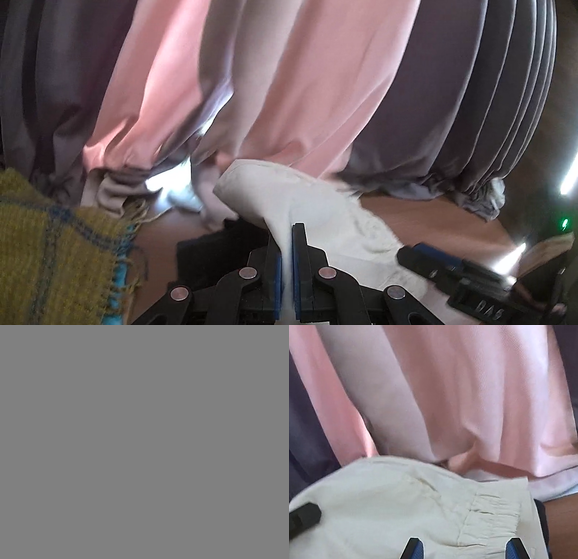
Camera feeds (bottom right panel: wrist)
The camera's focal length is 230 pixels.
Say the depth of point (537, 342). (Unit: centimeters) 25.5
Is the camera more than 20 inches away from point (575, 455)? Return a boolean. False
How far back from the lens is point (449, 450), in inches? 14.6
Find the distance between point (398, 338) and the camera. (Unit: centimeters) 30.6
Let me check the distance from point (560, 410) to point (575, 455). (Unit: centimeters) 8.2
